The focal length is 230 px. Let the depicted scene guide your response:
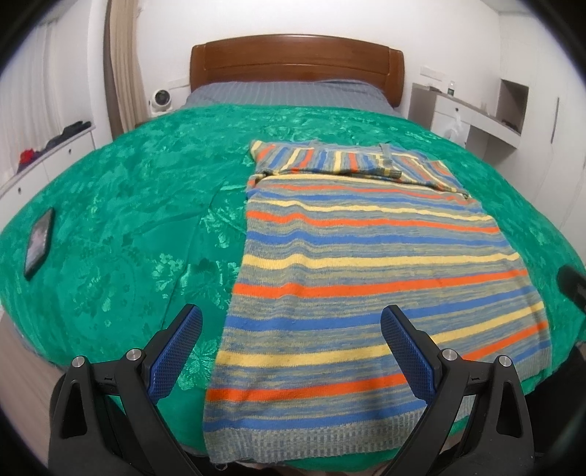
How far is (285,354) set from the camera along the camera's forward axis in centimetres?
13.5

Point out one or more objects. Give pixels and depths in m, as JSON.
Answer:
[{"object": "striped sweater", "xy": [370, 278], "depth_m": 0.175}]

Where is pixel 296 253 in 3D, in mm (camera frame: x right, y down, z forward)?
(5, 10, 190)

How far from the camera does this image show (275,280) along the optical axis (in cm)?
17.2

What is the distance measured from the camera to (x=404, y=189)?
0.293 meters

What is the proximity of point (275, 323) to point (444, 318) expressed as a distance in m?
0.137

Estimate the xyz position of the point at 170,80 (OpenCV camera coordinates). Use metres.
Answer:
(-1.125, -1.519, 1.496)

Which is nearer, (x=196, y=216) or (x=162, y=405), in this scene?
(x=162, y=405)

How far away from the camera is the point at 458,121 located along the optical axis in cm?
122.2

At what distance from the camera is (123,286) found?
0.535 ft

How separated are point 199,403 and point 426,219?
0.944ft

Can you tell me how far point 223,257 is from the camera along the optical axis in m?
0.191

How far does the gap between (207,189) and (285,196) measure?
0.352ft

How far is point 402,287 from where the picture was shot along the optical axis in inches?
6.62

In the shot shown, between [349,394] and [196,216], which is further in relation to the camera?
[196,216]

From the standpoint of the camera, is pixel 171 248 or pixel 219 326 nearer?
pixel 219 326

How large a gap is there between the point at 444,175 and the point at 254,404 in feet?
1.563

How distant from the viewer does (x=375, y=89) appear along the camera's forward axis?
1339 mm
